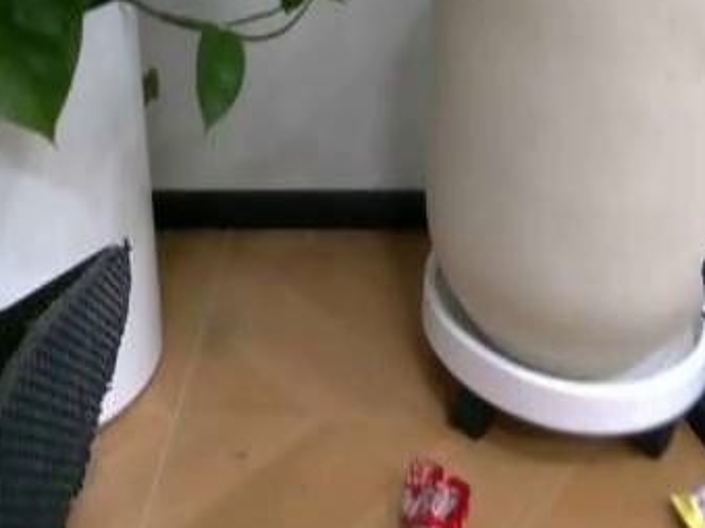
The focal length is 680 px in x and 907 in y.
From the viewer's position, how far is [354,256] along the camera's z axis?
1237mm

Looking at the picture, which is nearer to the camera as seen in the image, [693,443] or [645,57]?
[645,57]

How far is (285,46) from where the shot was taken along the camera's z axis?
47.35 inches

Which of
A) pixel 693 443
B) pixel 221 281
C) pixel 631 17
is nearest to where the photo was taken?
pixel 631 17

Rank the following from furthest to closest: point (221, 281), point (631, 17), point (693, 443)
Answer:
1. point (221, 281)
2. point (693, 443)
3. point (631, 17)

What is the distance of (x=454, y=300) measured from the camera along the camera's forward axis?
0.927 m

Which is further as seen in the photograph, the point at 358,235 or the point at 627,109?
the point at 358,235

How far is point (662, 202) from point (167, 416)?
65.9 centimetres

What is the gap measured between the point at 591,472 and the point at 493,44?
0.425 metres

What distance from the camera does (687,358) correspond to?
82.9 cm

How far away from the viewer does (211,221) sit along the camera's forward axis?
1.311m

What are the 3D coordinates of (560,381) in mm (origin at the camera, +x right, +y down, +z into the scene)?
(251, 106, 815)

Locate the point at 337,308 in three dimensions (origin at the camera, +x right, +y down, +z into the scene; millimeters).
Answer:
(-24, 55, 1111)

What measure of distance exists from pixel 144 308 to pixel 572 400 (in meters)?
0.579

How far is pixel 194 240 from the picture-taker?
50.65 inches

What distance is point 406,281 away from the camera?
1171mm

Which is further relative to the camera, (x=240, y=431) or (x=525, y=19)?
(x=240, y=431)

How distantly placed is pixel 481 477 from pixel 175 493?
38.3 centimetres

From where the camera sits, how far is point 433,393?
0.962m

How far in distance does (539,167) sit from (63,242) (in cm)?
55.6

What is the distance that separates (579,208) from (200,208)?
79.6 centimetres

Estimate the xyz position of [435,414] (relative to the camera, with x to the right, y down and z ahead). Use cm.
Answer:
(11.5, 15.6, 93.4)

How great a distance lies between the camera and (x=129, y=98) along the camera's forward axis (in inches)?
33.58
